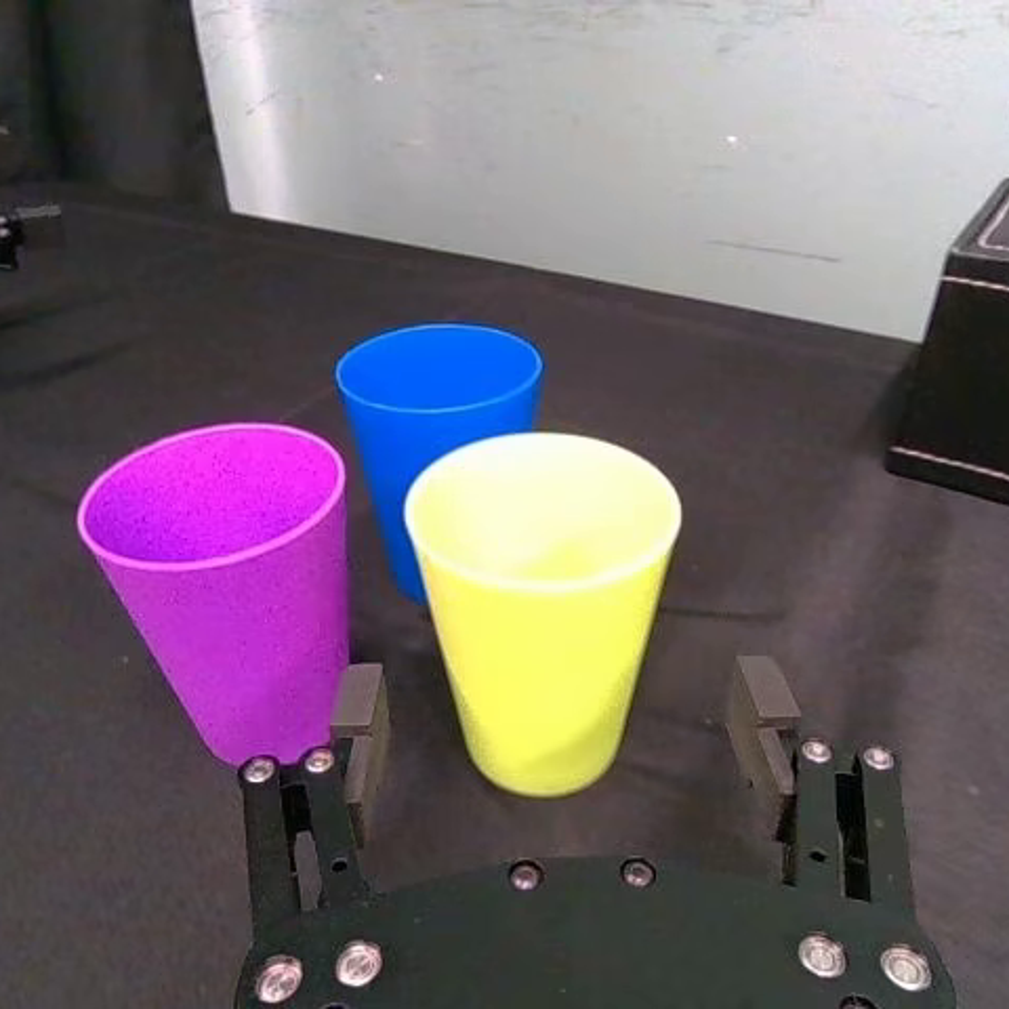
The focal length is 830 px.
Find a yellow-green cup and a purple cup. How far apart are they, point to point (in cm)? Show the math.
Yellow-green cup: at (541, 610), depth ~ 16.7 cm
Purple cup: at (228, 589), depth ~ 18.2 cm
Offset across the image ~ 6.8 cm
Depth offset = 18.2 - 16.7 = 1.5 cm
Straight-line distance = sqrt(offset across the image**2 + depth offset**2) = sqrt(6.8**2 + 1.5**2) = 7.0 cm
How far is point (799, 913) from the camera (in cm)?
11.7
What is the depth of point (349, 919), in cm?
11.8
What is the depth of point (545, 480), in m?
0.22
